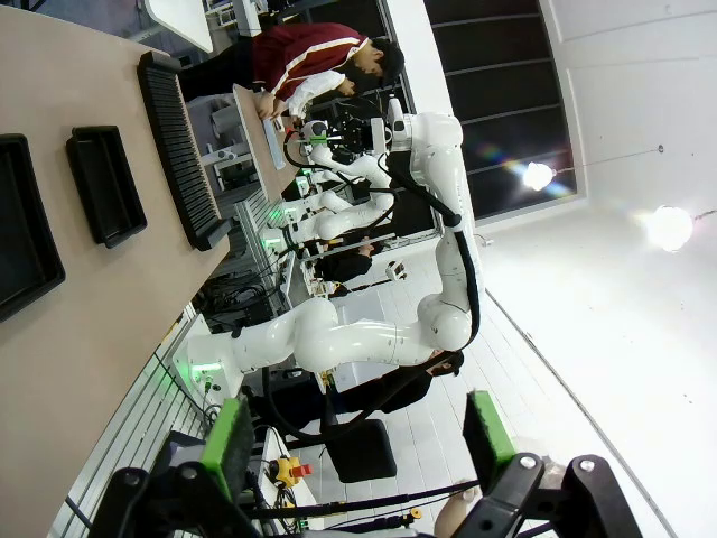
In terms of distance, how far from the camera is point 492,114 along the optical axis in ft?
15.503

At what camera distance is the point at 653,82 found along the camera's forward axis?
114.76 inches

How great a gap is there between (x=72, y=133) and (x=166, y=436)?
0.637 m

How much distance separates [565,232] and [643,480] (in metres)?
3.262

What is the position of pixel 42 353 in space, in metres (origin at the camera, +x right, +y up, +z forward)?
(-0.364, -0.091, 0.355)

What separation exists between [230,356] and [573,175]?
543.4cm

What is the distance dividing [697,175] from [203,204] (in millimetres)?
4068

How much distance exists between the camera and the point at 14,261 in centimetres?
33.7

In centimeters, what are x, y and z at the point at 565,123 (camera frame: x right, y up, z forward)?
(278.2, 203.9, 472.3)

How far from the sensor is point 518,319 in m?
3.354

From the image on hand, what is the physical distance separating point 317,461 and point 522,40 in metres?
5.269

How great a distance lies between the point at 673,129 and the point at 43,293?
447.7 centimetres

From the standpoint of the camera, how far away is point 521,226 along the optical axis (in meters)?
4.878

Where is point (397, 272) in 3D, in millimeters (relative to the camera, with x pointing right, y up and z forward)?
(367, 16, 3944)

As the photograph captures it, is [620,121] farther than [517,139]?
No

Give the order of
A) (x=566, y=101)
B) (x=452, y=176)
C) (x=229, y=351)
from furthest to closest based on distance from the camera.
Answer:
1. (x=566, y=101)
2. (x=229, y=351)
3. (x=452, y=176)

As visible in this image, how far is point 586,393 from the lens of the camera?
2.370 metres

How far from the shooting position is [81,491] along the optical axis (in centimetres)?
45.9

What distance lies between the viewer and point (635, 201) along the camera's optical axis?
3802 mm

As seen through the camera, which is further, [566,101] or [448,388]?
[566,101]

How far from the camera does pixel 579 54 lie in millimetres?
3881

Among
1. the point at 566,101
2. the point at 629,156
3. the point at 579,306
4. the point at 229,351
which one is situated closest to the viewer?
the point at 229,351

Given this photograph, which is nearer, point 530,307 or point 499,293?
point 530,307
